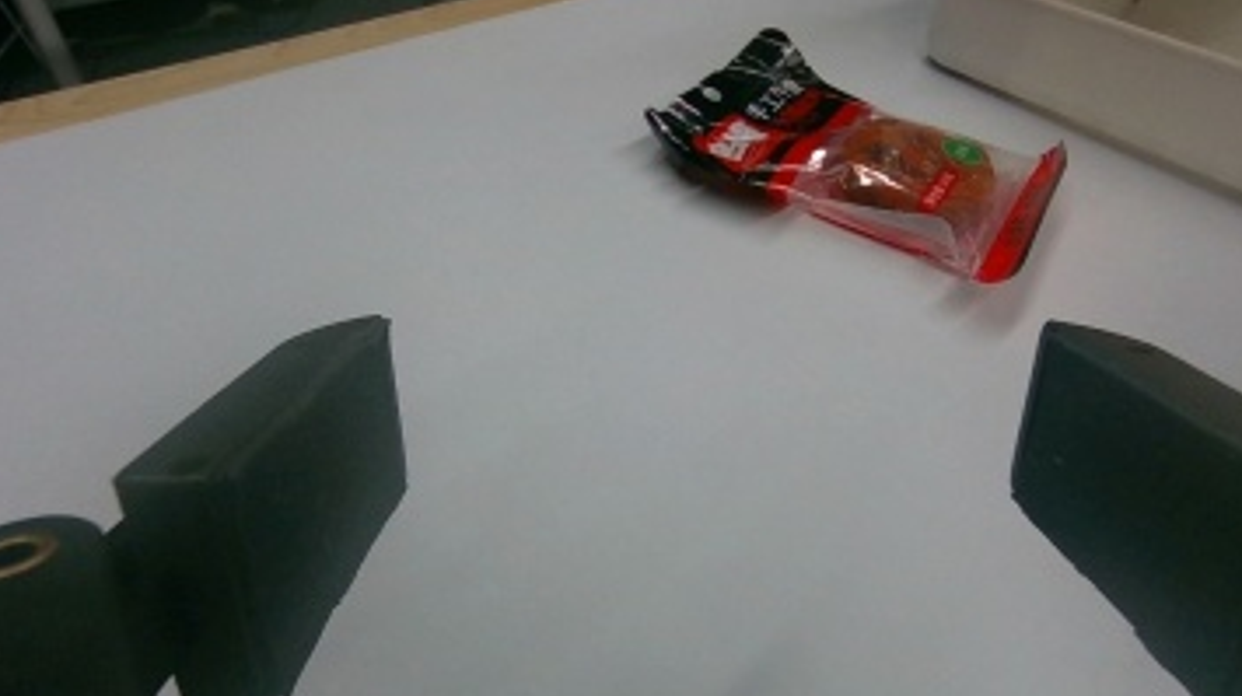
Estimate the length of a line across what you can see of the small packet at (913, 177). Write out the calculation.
Real span ≈ 15.0 cm
Opposite edges: (697, 87), (1033, 227)
Span in pixels = √((1033 - 697)² + (227 - 87)²) = 364 px
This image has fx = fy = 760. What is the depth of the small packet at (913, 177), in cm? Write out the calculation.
Distance from the camera = focal length × real span / span in pixels = 760 × 15.0 / 364 = 31.3 cm
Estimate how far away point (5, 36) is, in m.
1.44
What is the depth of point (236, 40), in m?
1.76
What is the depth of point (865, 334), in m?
0.25
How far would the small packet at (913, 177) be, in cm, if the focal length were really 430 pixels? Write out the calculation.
Distance from the camera = focal length × real span / span in pixels = 430 × 15.0 / 364 = 17.7 cm
